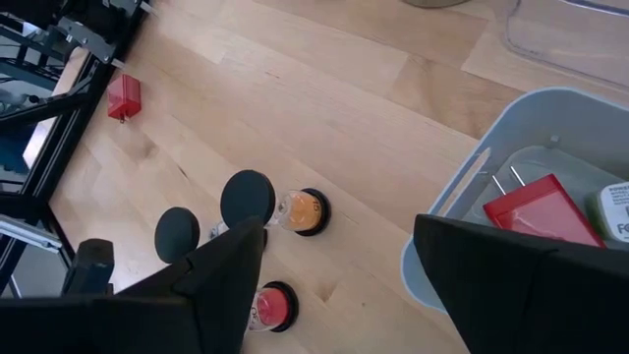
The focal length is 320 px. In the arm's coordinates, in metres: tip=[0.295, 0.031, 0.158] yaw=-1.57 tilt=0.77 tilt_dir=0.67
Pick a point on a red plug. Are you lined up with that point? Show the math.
Red plug: pixel (536, 210)
Spot straight below the gripper: (437, 239)
Error right in the image: about 0.066 m
Error up in the image: about 0.017 m
Image right, in the arm's axes = (cos(yaw), sin(yaw)) = (cos(-1.57), sin(-1.57)) = (0.001, -1.000)
Image up, in the arm's axes = (-sin(yaw), cos(yaw)) = (1.000, 0.001)
Move = error right * image right + error up * image up = 0.066 * (0.001, -1.000) + 0.017 * (1.000, 0.001) = (0.017, -0.066) m
Target = tip + move = (0.295, 0.031) + (0.017, -0.066) = (0.312, -0.035) m
Distance to move = sqrt(0.017^2 + (-0.066)^2) = 0.068 m
Lined up (within 0.02 m)? 0.068 >= 0.02, so no
